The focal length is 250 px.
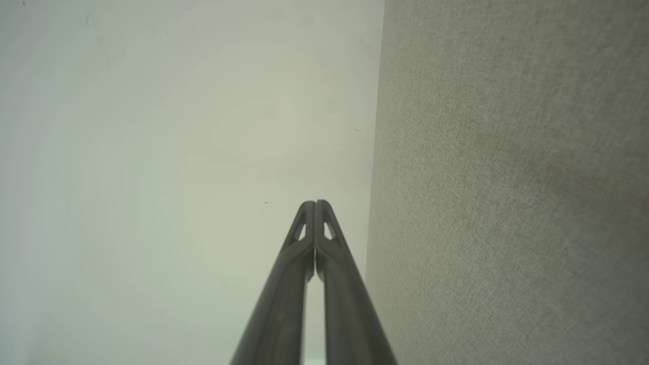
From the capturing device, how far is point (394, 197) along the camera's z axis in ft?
1.123

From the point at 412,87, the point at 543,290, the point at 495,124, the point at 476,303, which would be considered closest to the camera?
the point at 543,290

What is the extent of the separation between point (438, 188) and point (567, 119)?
119 millimetres

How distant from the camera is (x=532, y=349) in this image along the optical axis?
0.139 meters

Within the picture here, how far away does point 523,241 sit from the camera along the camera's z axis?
140mm

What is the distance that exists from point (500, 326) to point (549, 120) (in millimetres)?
131

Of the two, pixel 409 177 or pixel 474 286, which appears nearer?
pixel 474 286

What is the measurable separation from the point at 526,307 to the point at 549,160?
0.282ft

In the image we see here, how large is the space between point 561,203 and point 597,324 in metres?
0.058

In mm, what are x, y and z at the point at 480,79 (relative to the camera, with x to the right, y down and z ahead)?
(104, -83, 164)

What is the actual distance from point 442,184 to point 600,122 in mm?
123

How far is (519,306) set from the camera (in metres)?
0.146

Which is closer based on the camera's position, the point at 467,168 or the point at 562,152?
the point at 562,152

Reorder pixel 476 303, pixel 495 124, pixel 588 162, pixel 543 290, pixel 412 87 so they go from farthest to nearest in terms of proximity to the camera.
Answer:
pixel 412 87 → pixel 476 303 → pixel 495 124 → pixel 543 290 → pixel 588 162

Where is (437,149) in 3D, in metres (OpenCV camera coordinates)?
(0.102, -0.048, 0.225)

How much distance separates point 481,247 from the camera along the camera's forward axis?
6.84 inches

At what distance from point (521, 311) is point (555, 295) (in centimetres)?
2.7

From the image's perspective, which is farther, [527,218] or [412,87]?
[412,87]

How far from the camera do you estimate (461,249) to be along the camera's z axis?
0.642 feet

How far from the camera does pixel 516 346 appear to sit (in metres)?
0.150

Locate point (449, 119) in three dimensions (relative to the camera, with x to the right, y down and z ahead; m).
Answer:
(0.102, -0.069, 0.203)

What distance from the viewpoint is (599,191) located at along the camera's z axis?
0.332 feet

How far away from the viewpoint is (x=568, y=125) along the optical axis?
0.366 feet
